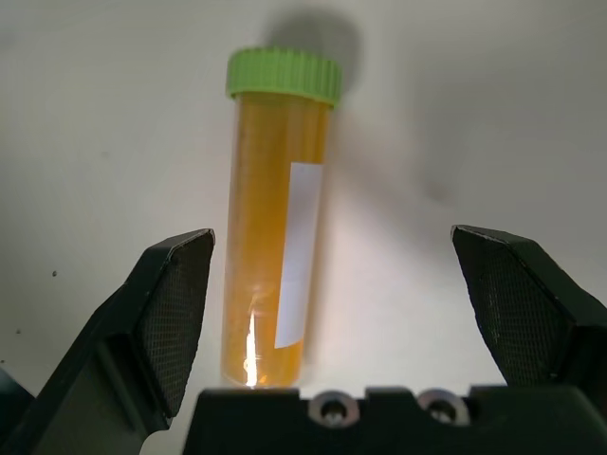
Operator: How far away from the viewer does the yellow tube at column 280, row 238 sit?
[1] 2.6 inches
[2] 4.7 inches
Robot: [2] 4.7 inches
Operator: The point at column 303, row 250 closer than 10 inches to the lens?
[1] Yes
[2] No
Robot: [1] Yes
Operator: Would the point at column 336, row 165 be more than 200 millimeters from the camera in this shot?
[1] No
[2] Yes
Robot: [1] No
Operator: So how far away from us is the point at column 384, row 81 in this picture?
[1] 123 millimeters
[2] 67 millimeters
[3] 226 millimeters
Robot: [1] 123 millimeters
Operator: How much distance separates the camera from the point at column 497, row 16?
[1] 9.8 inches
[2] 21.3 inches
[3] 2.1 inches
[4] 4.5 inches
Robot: [4] 4.5 inches
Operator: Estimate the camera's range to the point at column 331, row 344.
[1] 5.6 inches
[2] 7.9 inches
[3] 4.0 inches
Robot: [1] 5.6 inches
